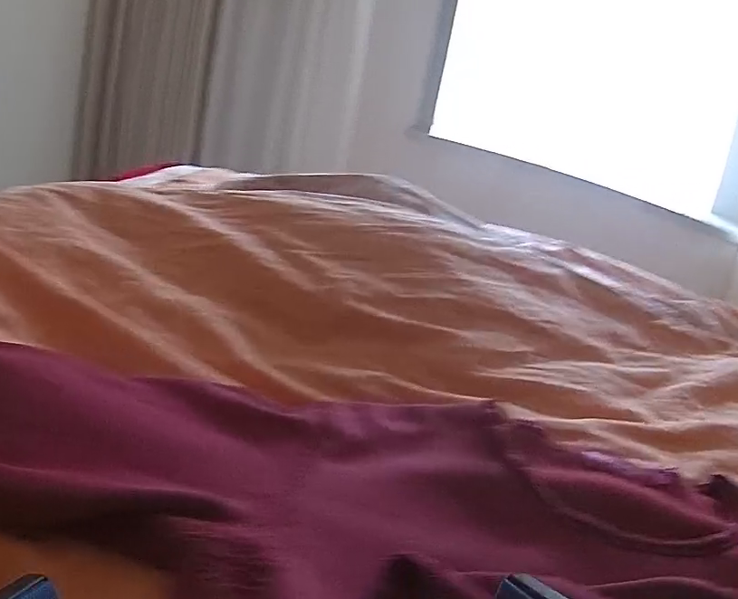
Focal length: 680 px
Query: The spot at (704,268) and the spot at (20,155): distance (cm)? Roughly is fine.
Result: Approx. 276 centimeters.
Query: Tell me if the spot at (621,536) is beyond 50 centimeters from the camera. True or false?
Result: False.
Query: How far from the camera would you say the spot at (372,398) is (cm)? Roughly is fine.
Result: Approx. 42 centimeters.
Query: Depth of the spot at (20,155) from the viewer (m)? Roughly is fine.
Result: Approx. 2.28 meters.
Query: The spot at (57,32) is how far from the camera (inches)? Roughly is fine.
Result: Approx. 90 inches.
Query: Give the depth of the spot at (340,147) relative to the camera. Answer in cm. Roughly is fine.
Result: Approx. 262 centimeters.
